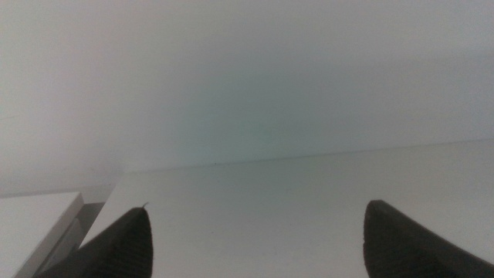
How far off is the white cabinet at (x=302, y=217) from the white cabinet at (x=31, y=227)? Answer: My estimate is 39.5 cm.
